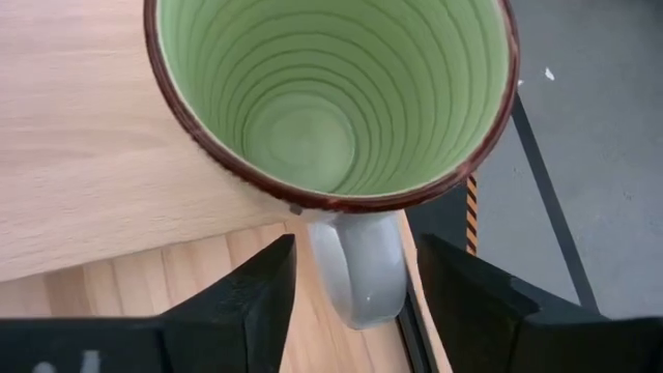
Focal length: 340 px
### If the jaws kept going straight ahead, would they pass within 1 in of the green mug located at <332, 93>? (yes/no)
no

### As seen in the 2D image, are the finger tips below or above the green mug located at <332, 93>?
below

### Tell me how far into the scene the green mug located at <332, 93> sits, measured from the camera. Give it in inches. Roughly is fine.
approximately 5 in

